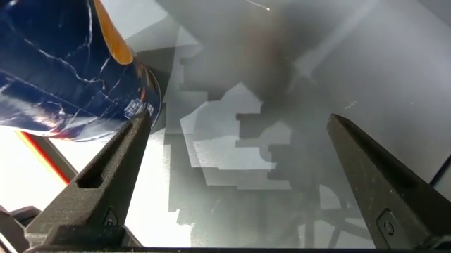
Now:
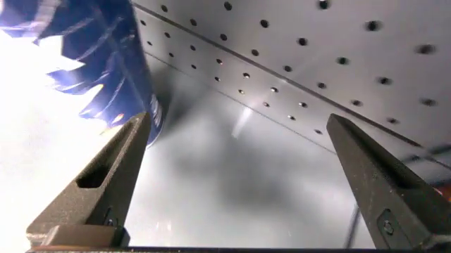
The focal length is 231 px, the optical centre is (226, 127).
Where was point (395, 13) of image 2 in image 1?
out of view
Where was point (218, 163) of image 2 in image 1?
[345, 24]
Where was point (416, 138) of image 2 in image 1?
out of view
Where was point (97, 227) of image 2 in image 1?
on the gripper
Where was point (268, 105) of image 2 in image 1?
out of view
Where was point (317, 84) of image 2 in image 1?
out of view
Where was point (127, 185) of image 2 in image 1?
on the gripper
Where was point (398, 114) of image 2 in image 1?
out of view
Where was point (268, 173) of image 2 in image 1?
[396, 48]
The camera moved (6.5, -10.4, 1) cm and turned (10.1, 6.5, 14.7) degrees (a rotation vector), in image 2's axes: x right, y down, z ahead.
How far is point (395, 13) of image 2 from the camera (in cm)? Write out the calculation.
Match in image 1: out of view, so can't triangulate
Depth: about 11.5 cm
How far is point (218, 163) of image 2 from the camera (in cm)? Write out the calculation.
Match in image 1: (345, 24)
Lens distortion: small
With the camera's turn undone = (345, 24) rotated by (-10.1, -6.5, -14.7) degrees = (286, 52)
Shift in y = 52 - 163 = -111 px
Pixels from centre = 52 - 127 = -75 px
Depth = (focal length * move down - pixels from centre * move ahead) / shift = (231 * (-10.4) - (-75) * 1) / (-111) = (-2402.4 - (-75)) / (-111) = -2327.4 / (-111) = 21.0 cm
